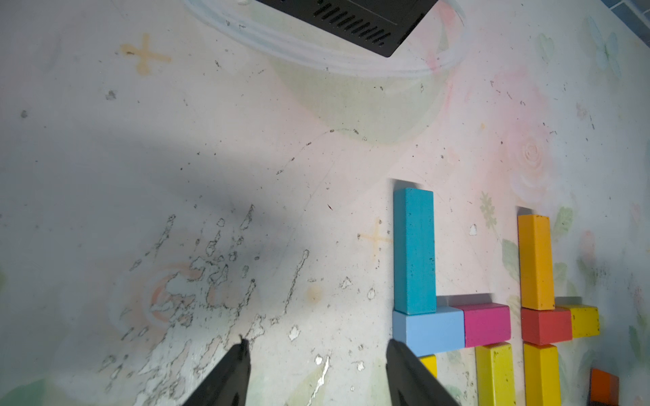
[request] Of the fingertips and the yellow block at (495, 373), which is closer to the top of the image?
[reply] The fingertips are closer to the top edge than the yellow block at (495, 373).
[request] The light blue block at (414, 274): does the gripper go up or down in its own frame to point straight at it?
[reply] It's down in the gripper's frame.
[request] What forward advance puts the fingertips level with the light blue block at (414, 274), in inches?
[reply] About 2.7in.
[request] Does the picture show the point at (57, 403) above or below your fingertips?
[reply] The point at (57, 403) appears below the fingertips in the picture.
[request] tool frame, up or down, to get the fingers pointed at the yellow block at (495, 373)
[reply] Shift down.
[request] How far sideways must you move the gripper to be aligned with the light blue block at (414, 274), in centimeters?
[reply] Something like 7.0cm to the right.
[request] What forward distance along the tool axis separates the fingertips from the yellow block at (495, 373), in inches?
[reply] About 2.1in along the axis.
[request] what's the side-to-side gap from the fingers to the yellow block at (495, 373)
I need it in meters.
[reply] About 0.150m to the right.
